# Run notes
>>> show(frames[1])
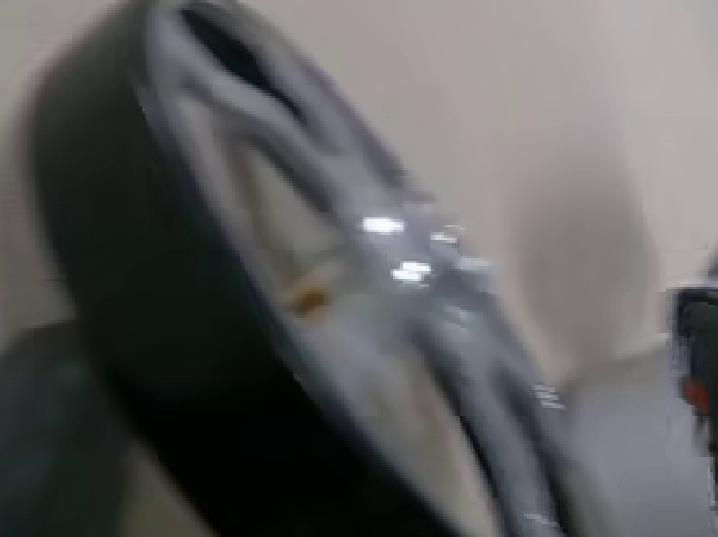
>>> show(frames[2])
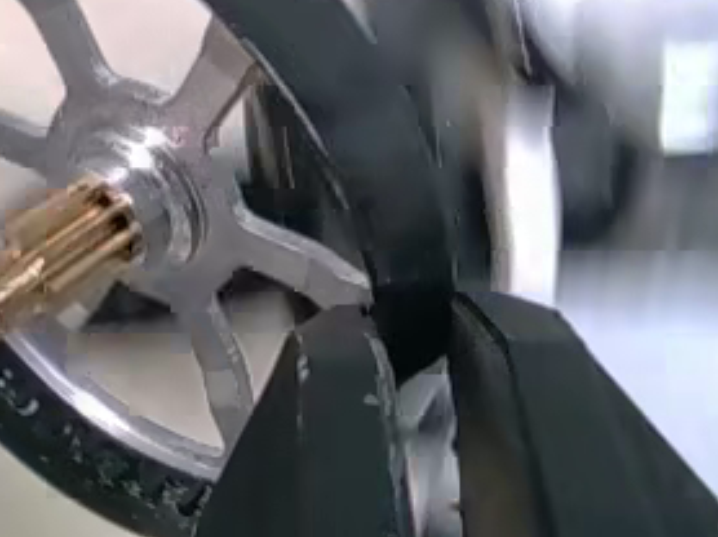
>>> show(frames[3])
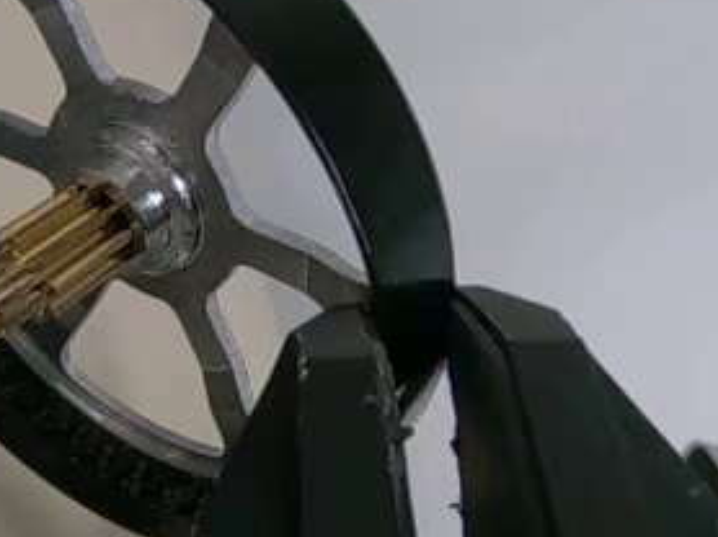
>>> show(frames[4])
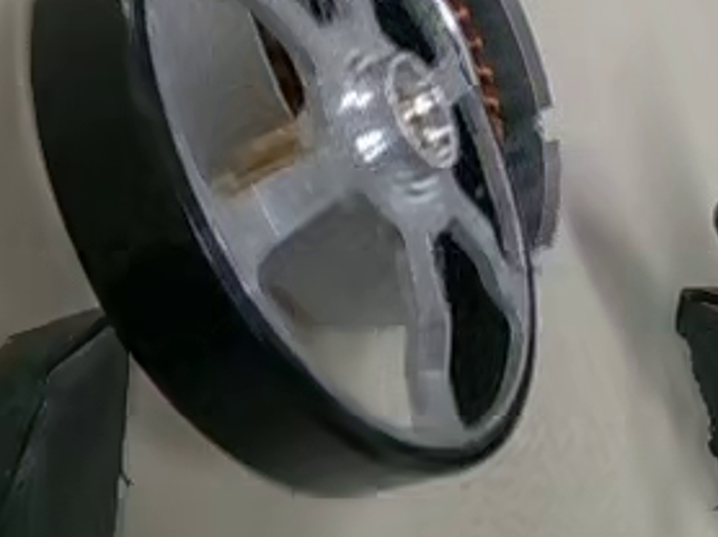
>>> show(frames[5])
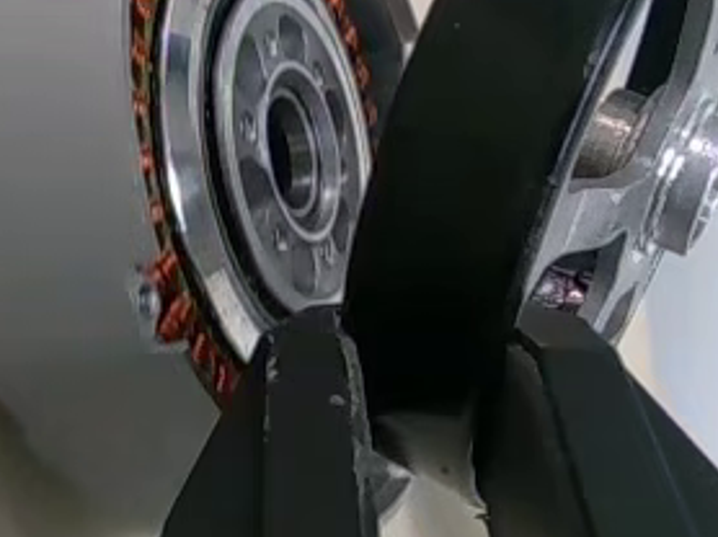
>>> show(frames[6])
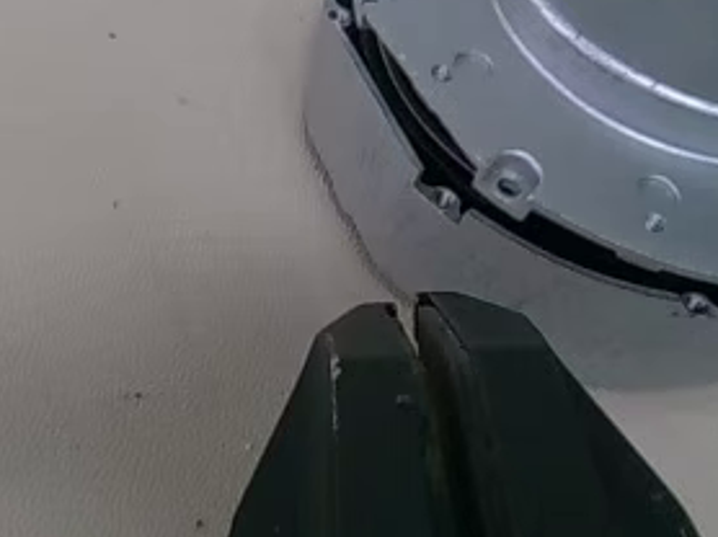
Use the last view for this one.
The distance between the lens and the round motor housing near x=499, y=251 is 5.1 inches.
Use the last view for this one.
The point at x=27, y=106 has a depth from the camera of 6.1 inches.
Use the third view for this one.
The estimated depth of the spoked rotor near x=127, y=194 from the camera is 4.4 inches.
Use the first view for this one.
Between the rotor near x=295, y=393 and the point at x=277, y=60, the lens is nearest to the rotor near x=295, y=393.
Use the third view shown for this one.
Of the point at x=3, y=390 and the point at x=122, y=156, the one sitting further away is the point at x=3, y=390.
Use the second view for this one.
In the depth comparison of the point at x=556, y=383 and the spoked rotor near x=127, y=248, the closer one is the point at x=556, y=383.
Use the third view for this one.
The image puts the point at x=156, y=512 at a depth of 5.8 inches.
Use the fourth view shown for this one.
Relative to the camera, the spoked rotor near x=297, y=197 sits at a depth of 4.3 inches.
